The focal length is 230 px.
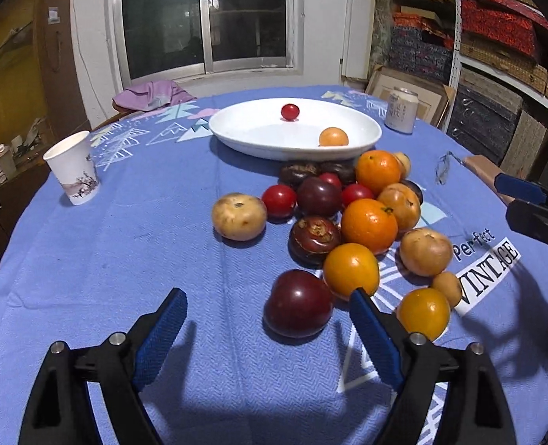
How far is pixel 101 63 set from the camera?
81.5 centimetres

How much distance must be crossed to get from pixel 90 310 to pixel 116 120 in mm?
1126

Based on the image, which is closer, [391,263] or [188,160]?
[391,263]

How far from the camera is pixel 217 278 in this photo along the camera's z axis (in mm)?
162

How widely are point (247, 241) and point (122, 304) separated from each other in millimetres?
113

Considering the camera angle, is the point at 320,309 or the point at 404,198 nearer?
the point at 320,309

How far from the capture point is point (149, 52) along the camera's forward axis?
3.302 ft

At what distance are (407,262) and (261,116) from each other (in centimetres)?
34.6

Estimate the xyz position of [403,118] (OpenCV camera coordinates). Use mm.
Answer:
(257, -207, 380)

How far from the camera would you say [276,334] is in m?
0.132

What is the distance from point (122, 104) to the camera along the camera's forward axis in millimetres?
843

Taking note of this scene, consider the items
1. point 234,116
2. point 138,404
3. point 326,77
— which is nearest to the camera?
point 138,404

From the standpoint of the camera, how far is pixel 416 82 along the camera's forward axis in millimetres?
1008

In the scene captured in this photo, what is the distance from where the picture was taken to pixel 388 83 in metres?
1.201

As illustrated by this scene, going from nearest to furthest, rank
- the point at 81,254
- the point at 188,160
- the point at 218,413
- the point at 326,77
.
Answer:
the point at 218,413, the point at 81,254, the point at 188,160, the point at 326,77

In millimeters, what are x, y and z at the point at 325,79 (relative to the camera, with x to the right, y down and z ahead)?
(359, -979, 1358)

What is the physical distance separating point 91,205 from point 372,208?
311 mm

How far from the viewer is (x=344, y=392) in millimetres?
101

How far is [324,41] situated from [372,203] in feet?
5.110

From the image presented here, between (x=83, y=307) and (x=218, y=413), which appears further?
(x=83, y=307)

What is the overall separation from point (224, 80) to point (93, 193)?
1.265 m

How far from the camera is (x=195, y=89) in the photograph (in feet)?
3.893

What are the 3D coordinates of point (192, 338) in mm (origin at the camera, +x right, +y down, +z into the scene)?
(-51, 72, 127)
